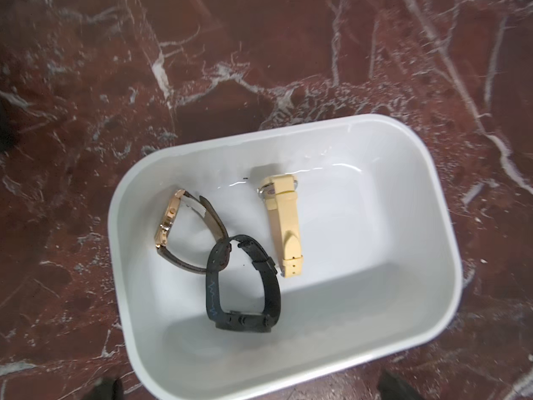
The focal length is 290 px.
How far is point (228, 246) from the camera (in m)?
0.234
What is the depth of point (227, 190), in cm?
25.8
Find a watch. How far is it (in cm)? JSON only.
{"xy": [237, 321], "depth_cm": 20.8}
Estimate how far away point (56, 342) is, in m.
0.232
